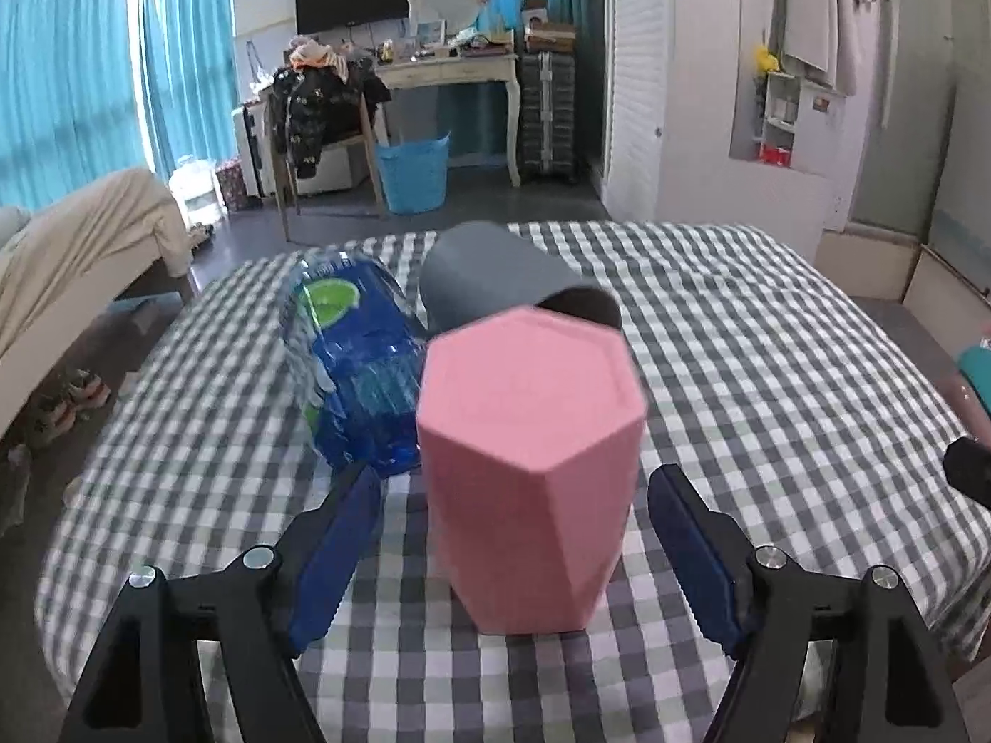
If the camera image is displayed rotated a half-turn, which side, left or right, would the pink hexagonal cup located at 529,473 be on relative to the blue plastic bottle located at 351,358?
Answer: Left
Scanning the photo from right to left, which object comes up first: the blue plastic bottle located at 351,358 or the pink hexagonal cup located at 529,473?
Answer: The pink hexagonal cup
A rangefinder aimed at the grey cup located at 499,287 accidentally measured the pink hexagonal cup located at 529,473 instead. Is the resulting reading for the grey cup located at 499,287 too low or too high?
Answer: Too low
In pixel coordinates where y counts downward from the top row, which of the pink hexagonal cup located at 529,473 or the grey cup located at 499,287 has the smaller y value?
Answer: The grey cup
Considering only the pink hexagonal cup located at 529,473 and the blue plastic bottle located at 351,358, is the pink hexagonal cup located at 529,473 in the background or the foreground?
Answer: The foreground
